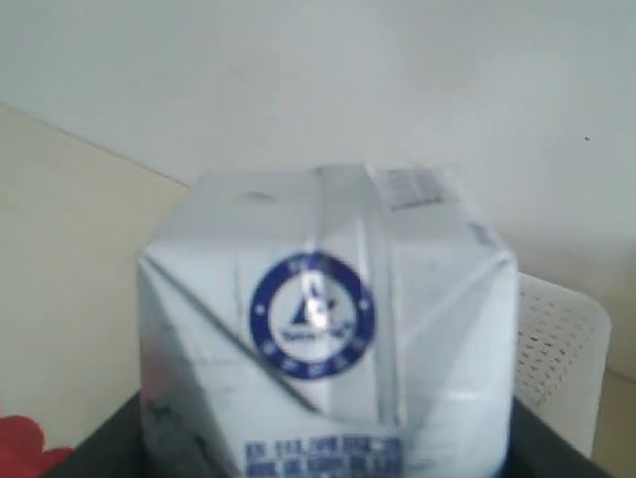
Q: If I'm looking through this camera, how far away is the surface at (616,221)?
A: 40 centimetres.
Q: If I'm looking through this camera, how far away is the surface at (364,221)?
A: 8 centimetres.
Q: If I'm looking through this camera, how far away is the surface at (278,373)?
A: 8 centimetres.
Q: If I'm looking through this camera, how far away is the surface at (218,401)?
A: 8 centimetres.
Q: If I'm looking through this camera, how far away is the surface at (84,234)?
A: 54 centimetres.
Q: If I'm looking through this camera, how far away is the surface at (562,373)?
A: 41 centimetres.
